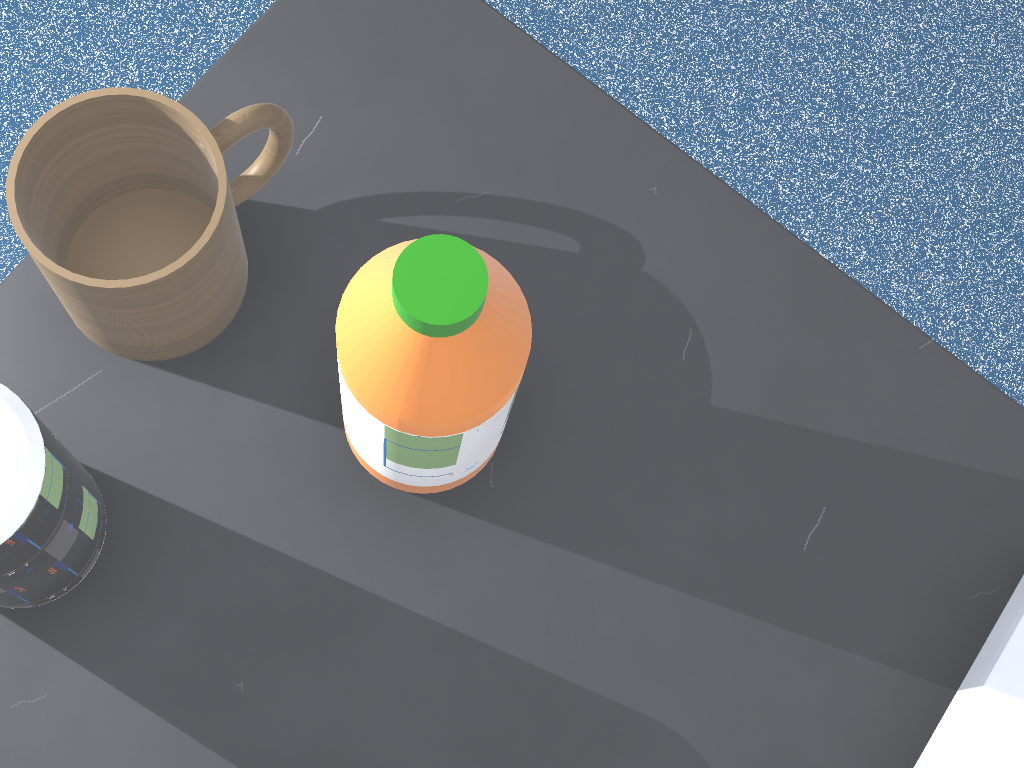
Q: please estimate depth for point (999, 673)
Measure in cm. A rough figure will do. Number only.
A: 58
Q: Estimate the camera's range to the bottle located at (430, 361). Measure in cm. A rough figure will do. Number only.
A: 48
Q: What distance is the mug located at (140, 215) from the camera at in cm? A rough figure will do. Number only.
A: 63
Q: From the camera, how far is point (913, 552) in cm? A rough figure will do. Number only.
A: 62
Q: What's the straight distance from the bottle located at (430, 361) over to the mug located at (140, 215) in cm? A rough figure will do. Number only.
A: 21
